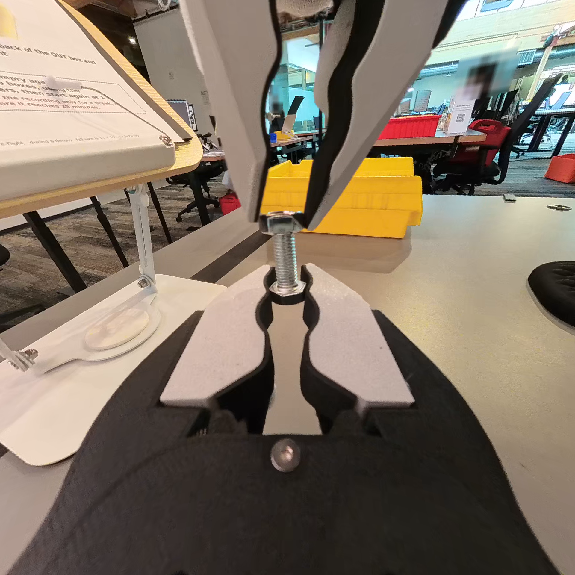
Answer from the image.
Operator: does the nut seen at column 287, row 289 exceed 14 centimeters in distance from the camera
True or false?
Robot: false
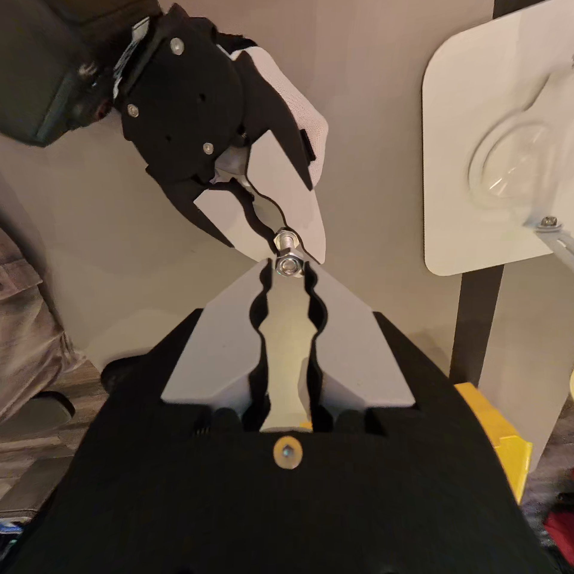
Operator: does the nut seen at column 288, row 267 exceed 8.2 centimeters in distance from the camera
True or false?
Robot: true
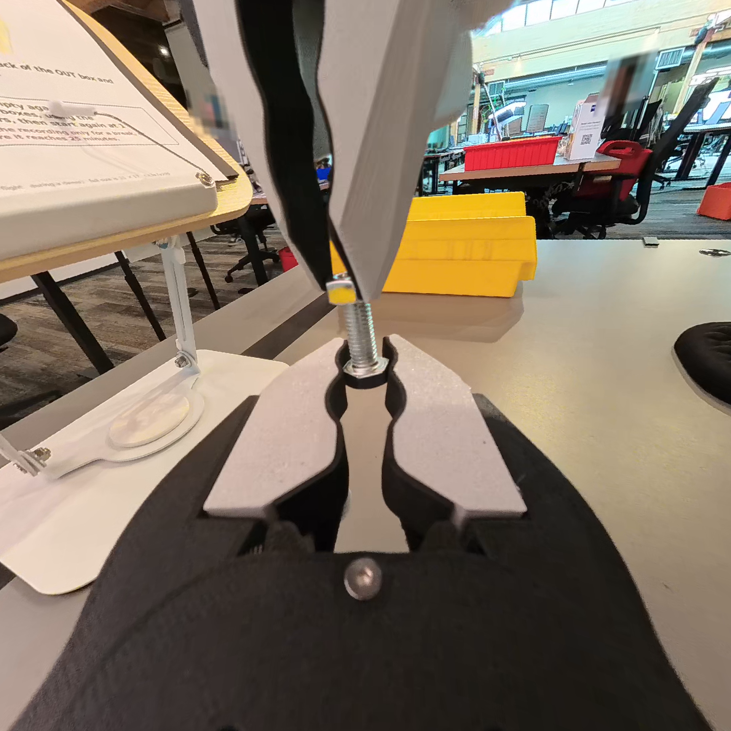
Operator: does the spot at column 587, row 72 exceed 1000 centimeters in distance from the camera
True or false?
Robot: false
